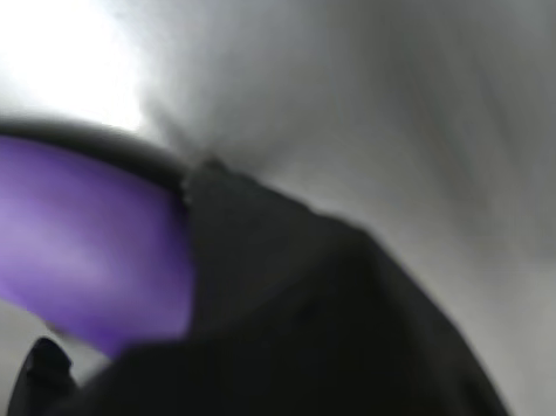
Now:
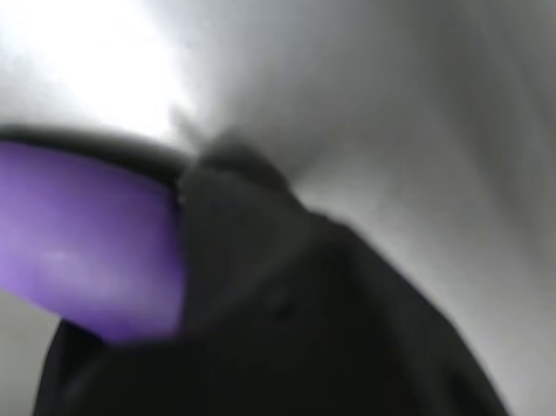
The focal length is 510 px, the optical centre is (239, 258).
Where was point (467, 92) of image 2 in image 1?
[405, 48]
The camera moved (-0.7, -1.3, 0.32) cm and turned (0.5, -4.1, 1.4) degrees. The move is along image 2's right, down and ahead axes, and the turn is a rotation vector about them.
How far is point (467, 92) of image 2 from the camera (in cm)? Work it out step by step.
In image 1: (405, 48)
Lens distortion: too large to triangulate
Depth ≈ 10.8 cm
